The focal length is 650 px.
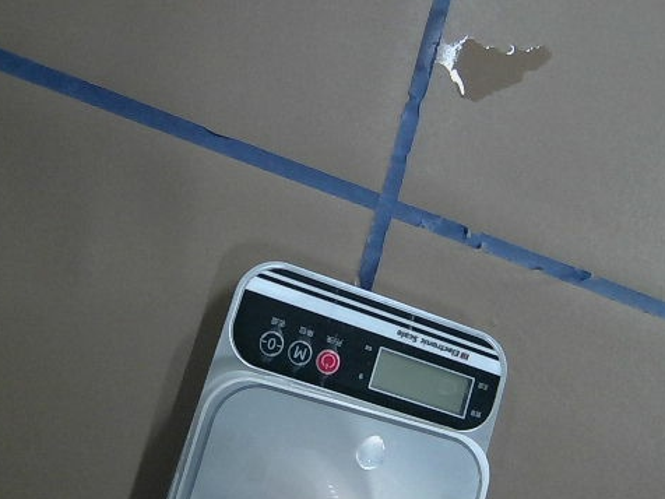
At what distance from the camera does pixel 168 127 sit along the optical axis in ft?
1.06

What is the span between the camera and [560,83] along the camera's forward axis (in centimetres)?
38.9

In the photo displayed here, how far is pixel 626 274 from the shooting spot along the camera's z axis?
0.39 m

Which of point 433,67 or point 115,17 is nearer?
point 115,17

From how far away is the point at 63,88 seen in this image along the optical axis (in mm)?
310

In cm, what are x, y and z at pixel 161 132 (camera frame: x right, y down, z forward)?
(-8.4, -5.8, 32.1)

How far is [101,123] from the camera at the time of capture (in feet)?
1.03

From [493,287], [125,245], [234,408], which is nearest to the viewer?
[234,408]

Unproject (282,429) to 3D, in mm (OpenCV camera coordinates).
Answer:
(-23, 82, 293)

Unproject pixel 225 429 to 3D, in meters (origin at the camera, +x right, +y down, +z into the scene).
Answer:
(-0.048, 0.080, 0.286)

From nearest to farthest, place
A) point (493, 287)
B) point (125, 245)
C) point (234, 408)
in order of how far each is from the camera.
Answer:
point (234, 408), point (125, 245), point (493, 287)

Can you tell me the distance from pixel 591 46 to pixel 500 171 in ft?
0.33

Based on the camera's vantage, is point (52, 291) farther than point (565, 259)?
No

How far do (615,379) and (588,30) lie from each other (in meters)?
0.21

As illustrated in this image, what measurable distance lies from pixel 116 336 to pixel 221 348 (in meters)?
0.05

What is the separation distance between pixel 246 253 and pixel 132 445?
0.11 m

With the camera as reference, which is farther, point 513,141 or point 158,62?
point 513,141

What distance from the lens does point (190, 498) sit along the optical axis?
279mm

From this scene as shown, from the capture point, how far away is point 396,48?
0.36 meters

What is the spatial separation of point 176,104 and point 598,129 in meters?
0.25

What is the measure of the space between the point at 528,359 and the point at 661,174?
0.479 ft

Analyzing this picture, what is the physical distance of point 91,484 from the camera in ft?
0.97

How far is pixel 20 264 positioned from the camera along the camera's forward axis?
0.30m
